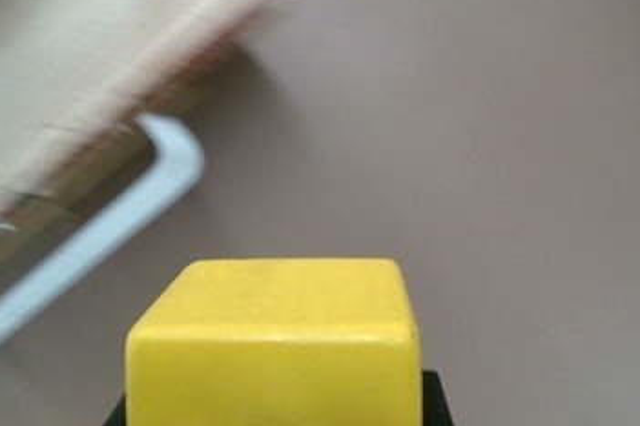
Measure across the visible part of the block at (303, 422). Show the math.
Real size: about 4.9 cm
Opposite edges: (128, 422), (420, 422)
Size in the image = 420 - 128 = 292 px
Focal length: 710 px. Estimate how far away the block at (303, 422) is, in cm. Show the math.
Depth = focal length * real size / size in the image = 710 * 4.9 / 292 = 11.9 cm
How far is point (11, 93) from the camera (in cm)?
37.1
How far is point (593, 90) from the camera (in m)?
0.520
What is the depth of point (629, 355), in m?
0.524
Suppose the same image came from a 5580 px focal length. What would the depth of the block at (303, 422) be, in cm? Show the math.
Depth = focal length * real size / size in the image = 5580 * 4.9 / 292 = 93.6 cm
